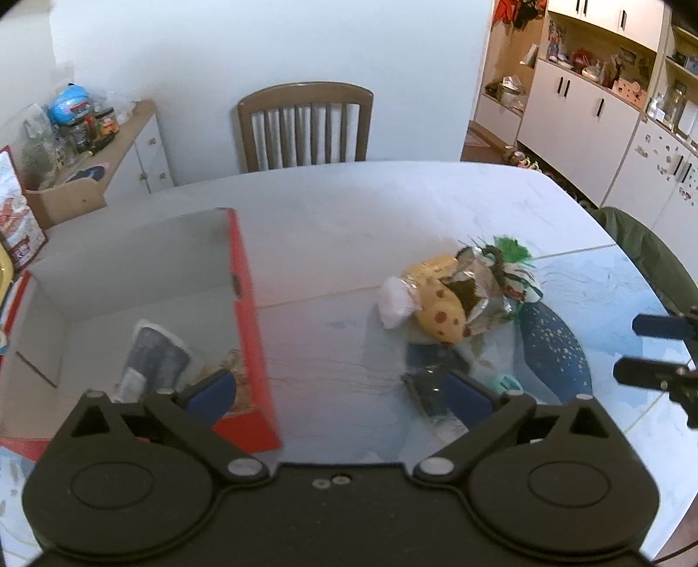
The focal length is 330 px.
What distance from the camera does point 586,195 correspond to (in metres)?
1.70

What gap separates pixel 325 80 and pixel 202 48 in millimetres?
451

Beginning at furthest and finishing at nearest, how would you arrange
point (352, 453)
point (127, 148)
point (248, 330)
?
point (127, 148)
point (352, 453)
point (248, 330)

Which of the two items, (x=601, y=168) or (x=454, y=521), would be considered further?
(x=601, y=168)

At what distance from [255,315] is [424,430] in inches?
7.91

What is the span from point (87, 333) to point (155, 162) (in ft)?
2.52

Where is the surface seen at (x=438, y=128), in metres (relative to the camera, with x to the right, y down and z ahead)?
(0.405, -0.734, 1.224)

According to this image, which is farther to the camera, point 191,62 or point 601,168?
point 601,168

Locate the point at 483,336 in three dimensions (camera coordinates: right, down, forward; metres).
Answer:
(0.158, 0.043, 0.346)

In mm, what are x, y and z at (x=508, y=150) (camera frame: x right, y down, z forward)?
(1327, -1202, 2200)

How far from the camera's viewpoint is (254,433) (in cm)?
21.0

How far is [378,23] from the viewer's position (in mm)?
824

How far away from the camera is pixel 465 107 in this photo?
1.17 m

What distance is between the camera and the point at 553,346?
1.106 feet

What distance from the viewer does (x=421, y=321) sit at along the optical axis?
0.32 m

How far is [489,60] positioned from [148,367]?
10.737 ft

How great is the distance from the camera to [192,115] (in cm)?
91.5

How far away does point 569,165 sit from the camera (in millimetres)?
1760

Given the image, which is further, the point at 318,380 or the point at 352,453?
the point at 318,380

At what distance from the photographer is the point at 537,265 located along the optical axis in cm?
42.6

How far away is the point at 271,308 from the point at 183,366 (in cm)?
12.0

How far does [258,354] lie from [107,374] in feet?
0.63

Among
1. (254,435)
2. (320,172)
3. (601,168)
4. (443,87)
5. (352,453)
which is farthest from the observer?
(601,168)
